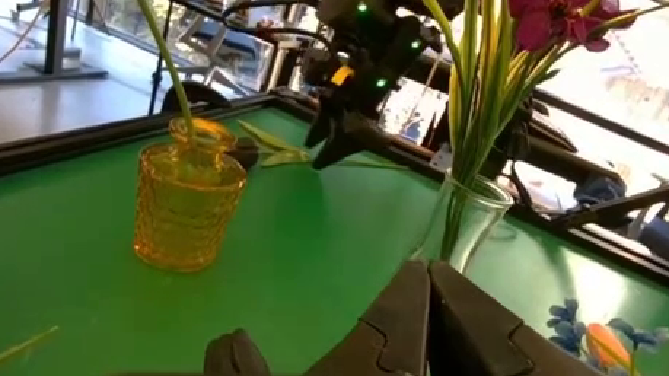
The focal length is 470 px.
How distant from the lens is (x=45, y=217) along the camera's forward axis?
14.49 inches

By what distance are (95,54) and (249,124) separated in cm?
342.0

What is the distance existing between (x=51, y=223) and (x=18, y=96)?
9.069ft

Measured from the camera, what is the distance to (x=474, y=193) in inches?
12.46

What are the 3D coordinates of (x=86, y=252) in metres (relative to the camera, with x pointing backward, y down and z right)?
(-0.346, 0.046, -0.175)

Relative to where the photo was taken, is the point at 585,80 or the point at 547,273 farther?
the point at 585,80

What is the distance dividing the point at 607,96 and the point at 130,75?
3.443 metres

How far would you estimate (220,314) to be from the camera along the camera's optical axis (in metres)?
0.332

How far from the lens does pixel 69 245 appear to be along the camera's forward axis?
0.347 meters

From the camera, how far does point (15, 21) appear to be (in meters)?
3.619

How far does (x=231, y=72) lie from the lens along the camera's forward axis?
3339mm

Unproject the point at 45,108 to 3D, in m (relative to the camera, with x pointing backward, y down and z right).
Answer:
(-2.629, -0.419, -1.522)

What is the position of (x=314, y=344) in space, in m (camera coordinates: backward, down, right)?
(-0.332, 0.111, -0.014)

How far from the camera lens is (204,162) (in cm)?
33.4

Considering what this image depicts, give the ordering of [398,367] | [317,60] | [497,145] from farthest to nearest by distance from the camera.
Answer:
[497,145] > [317,60] > [398,367]

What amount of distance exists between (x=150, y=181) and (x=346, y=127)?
0.264 m

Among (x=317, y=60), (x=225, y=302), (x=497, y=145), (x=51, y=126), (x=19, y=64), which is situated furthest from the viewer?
(x=19, y=64)

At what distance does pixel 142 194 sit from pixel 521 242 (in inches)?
20.19

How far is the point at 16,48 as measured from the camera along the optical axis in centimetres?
317.2

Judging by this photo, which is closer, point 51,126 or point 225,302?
point 225,302

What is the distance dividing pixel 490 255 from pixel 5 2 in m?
4.386

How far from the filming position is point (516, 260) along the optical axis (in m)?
0.592

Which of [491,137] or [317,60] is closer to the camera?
[491,137]
